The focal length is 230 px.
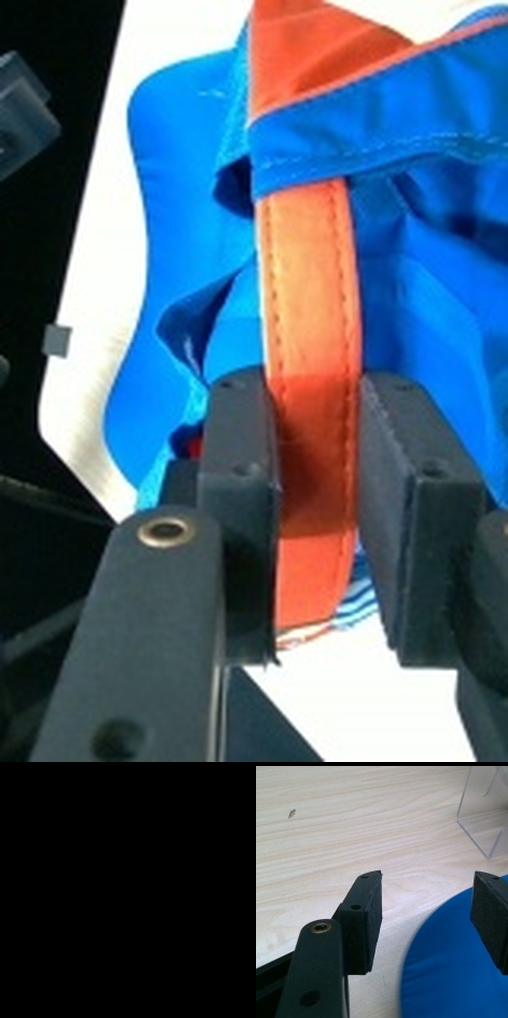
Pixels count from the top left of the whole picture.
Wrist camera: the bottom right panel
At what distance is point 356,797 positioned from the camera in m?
0.287

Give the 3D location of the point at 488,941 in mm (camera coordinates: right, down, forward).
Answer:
(41, 19, 86)

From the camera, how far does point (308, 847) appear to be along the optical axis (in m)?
0.240

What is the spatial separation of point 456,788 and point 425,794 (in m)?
0.048

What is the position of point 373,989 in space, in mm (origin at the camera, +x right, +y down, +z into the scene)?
(-5, 67, 162)

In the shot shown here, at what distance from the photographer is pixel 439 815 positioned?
269mm

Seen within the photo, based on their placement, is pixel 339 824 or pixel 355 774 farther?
pixel 355 774

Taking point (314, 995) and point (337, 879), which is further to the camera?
point (337, 879)

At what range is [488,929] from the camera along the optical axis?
8.6cm

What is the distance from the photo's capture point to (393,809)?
0.899 ft

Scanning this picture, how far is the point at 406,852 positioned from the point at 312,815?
11.5cm

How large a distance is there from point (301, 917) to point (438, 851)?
141 millimetres

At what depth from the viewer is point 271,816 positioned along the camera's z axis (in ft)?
0.878

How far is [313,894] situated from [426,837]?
12.8cm

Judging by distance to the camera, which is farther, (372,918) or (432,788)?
(432,788)

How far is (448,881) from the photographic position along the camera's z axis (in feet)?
0.697

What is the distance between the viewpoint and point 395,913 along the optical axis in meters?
0.195

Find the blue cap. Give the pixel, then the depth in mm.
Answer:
(484, 976), 144 mm
